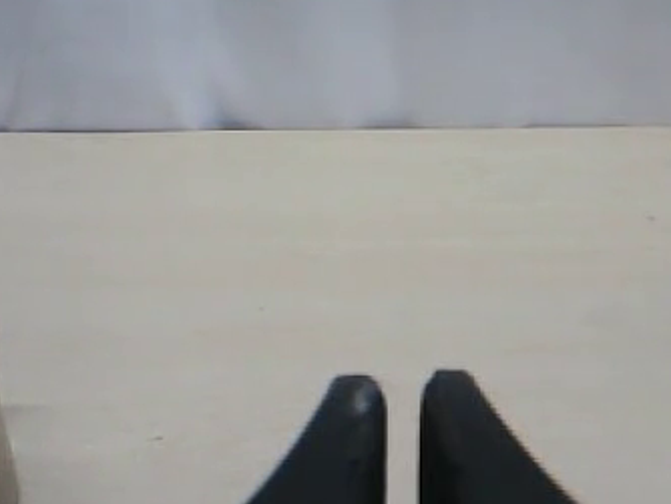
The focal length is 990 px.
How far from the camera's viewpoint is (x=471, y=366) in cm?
46.6

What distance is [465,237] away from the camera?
0.572 metres

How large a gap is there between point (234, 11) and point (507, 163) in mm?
211

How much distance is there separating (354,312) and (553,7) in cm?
28.6

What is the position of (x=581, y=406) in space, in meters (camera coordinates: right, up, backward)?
(0.109, -0.069, -0.439)

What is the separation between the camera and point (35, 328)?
501mm

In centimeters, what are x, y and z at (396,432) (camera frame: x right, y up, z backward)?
(2.6, -7.7, -42.6)

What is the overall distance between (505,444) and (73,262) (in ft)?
1.600

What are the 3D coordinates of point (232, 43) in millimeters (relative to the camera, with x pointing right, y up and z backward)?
(-71, 144, -679)

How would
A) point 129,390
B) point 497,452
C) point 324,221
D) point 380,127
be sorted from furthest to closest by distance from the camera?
point 380,127
point 324,221
point 129,390
point 497,452

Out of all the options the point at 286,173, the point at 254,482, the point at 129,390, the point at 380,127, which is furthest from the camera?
the point at 380,127

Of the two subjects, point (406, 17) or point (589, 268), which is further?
point (406, 17)

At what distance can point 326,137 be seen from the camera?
2.296ft

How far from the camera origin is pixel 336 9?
0.665 metres

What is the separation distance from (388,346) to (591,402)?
0.326ft

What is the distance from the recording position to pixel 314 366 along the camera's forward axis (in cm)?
46.9

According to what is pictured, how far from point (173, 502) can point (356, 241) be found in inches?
8.63

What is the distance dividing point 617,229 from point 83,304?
1.001 feet

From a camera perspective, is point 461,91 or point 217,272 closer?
point 217,272

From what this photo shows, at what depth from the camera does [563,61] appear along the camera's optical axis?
2.246 feet

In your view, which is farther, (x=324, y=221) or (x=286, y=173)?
(x=286, y=173)

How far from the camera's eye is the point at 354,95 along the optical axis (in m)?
0.700

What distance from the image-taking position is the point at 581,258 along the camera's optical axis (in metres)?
0.550
